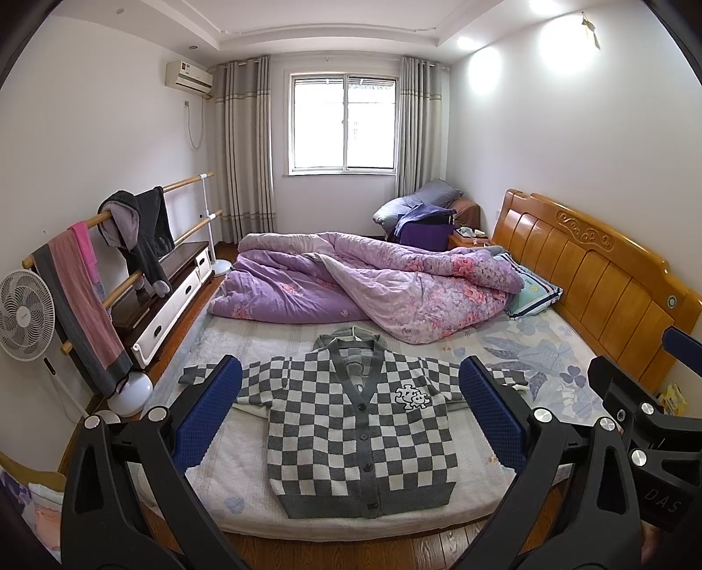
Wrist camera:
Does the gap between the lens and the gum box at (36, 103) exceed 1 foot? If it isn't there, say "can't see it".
can't see it

For this image, determine the depth of the bed sheet at (246, 478). Report lengths in feet. If it isn't there, say "can't see it".
1.8 feet

Where in the image can you see a striped pillow? If it isn't there, say "can't see it".
(533, 290)

Compute the norm of the vector from the surface at (306, 352) to the checkered cardigan at (356, 443). Report lengths in feet. If it isn't there, say "can't see it".
1.5 feet

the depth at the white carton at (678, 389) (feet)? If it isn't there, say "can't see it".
can't see it

